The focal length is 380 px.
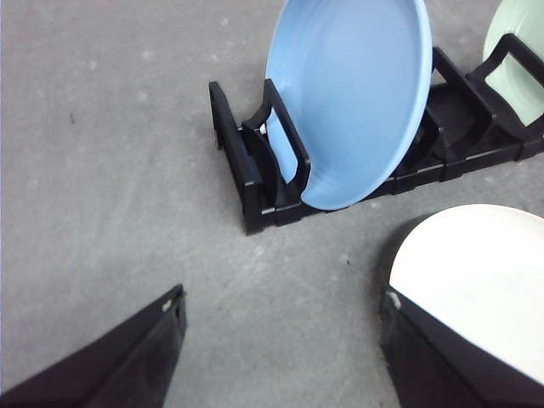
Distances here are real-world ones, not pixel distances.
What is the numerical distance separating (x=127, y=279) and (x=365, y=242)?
0.696ft

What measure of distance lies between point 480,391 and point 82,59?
53.3 cm

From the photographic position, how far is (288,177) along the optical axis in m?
0.367

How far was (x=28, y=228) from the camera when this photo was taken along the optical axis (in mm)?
346

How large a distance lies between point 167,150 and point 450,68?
29.5 cm

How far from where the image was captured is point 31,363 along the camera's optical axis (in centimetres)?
28.6

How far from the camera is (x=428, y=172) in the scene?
15.00 inches

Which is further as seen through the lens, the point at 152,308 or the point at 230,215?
the point at 230,215

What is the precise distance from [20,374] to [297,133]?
276 millimetres

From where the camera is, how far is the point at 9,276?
0.321 m

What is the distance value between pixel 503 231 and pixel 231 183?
0.258 meters

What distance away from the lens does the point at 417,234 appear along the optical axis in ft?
1.074

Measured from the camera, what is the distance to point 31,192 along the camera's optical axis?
366 mm

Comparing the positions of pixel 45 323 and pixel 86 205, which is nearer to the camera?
pixel 45 323

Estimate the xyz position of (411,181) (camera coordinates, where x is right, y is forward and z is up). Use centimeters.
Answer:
(12.7, 38.1, 2.2)

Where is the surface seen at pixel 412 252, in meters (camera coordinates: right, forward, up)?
(0.108, 0.324, -0.041)

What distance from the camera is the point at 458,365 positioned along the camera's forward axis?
81 millimetres

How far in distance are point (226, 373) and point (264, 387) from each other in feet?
0.099

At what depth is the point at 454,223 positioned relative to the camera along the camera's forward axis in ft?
1.128

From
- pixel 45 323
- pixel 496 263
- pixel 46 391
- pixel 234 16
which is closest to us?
pixel 46 391

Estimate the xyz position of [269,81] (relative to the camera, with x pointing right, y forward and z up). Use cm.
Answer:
(-1.3, 35.3, 11.2)

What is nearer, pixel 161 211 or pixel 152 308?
pixel 152 308

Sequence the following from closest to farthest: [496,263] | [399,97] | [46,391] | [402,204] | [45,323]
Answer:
[46,391] → [399,97] → [45,323] → [496,263] → [402,204]
